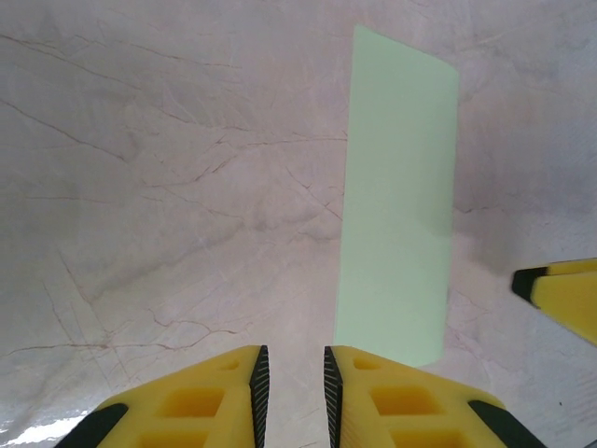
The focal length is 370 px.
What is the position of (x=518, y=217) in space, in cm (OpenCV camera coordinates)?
(19.5, -0.6, 31.5)

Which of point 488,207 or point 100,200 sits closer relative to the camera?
point 100,200

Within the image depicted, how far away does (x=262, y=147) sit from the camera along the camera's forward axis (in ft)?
0.543

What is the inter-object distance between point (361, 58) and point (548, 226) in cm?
27.8

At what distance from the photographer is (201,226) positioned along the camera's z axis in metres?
0.150

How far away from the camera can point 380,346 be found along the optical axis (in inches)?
8.51

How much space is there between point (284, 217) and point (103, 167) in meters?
0.080

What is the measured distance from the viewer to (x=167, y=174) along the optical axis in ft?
0.464

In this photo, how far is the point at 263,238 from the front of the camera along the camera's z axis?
16.7 centimetres

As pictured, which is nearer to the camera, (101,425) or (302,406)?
(101,425)

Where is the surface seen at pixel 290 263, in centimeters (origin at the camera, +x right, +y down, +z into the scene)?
(-0.1, 1.8, 17.6)

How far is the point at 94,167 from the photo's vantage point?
127 mm

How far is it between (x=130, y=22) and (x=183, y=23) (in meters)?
0.020

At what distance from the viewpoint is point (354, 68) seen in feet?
0.644

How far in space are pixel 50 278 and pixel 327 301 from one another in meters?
0.123

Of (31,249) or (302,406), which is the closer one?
(31,249)

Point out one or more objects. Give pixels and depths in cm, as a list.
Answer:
- paper [396,205]: 22.0 cm

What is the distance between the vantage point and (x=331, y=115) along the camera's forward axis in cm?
18.8
